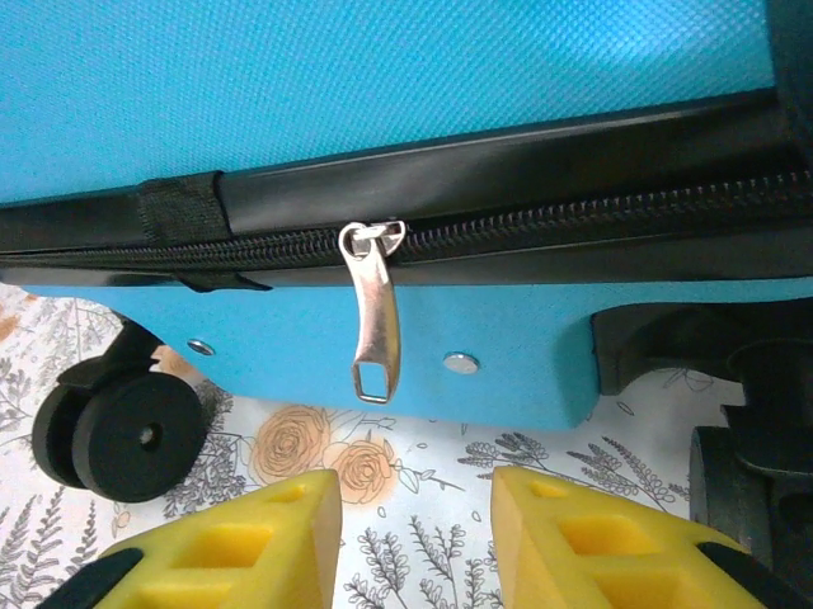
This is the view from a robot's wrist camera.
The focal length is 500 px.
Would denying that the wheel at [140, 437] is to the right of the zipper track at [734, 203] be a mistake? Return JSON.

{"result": "no"}

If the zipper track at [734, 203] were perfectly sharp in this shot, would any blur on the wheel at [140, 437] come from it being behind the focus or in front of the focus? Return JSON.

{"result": "behind the focus"}

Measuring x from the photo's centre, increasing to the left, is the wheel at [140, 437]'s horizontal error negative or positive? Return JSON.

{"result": "positive"}

